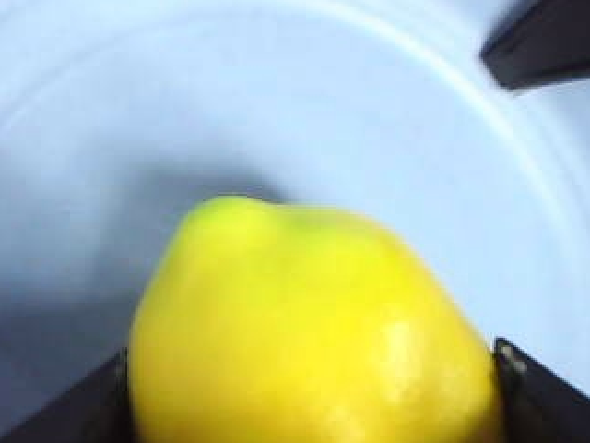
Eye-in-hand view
Pick the farther one: the surface at (397, 416) or the surface at (332, 41).
A. the surface at (332, 41) B. the surface at (397, 416)
A
Give me the direct distance from the surface at (544, 279) to the surface at (332, 41).
A. 1.8 inches B. 8.7 inches C. 3.0 inches D. 5.2 inches
C
What's the distance to the surface at (122, 379) from the camera position?
A. 2.2 inches B. 4.7 inches
B
Please estimate how far the surface at (546, 386) lies from the surface at (318, 403).
A. 0.6 inches B. 1.2 inches
B
Check if the surface at (544, 279) is closer to camera than the surface at (318, 403).
A. Yes B. No
B
How far off is the surface at (224, 294) from whoever took this picture?
A. 8.9 inches B. 4.6 inches
B
